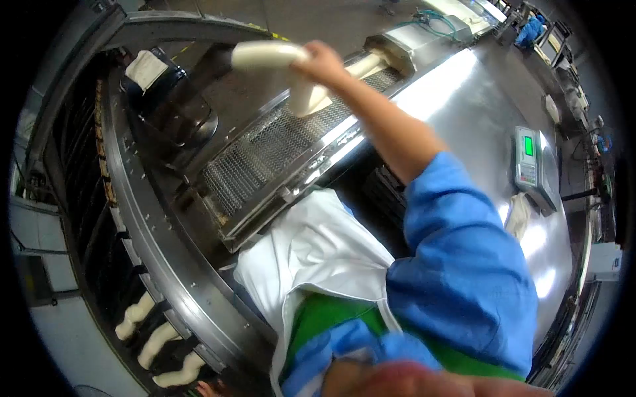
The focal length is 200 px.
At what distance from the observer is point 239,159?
498 millimetres

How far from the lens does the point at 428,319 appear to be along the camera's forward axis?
14.1 centimetres

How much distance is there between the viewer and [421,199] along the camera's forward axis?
0.226 metres

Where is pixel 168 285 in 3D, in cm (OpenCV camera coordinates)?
(-37.5, 21.7, 37.5)

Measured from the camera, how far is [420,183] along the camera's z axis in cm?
22.8

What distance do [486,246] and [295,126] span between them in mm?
492

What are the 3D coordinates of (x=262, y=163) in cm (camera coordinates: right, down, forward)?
(-14.0, -8.9, 49.7)

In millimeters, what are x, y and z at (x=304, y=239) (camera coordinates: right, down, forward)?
(-38, 118, 579)

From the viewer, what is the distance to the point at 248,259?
0.594 m

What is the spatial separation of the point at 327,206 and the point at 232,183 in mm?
274

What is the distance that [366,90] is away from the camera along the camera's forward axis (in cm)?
26.6

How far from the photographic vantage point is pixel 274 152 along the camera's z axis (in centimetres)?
50.1

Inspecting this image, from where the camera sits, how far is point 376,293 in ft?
0.785

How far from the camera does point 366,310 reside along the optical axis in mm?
223
